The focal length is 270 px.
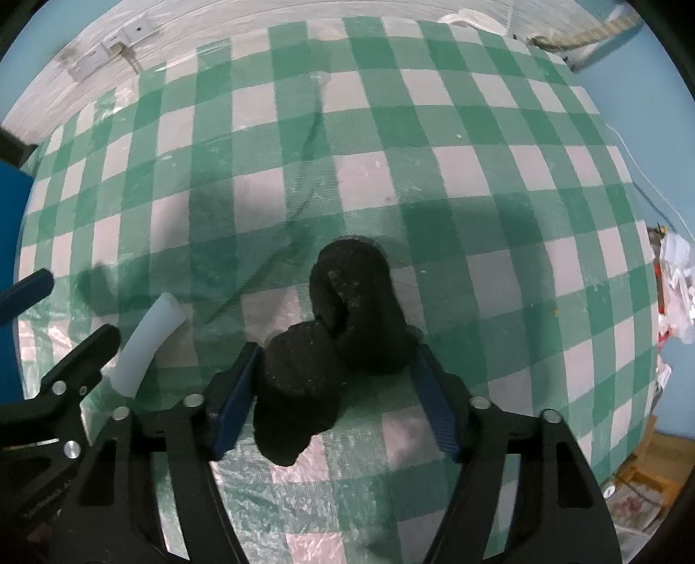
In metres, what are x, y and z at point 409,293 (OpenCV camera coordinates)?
(0.037, 0.007, 0.132)

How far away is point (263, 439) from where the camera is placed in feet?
0.325

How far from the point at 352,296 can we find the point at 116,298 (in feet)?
0.503

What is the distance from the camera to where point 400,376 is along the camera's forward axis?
0.406 feet

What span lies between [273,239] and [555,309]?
0.173 meters

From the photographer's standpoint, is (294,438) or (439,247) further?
(439,247)

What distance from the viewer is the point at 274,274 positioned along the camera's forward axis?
13.5 cm

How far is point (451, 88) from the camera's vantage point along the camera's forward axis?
0.469 feet

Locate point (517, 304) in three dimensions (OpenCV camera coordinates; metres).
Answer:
(0.103, 0.013, 0.127)

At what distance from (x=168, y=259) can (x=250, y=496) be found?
0.145 meters

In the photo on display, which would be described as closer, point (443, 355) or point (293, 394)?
point (293, 394)

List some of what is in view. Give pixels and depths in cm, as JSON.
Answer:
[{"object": "green-and-white checked plastic cloth", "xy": [391, 139], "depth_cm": 14.2}]

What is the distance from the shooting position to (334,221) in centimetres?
13.8

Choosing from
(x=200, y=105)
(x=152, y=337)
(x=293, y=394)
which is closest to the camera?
(x=293, y=394)

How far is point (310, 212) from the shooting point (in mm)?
139

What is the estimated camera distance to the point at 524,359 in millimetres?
121

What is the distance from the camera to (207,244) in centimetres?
13.8
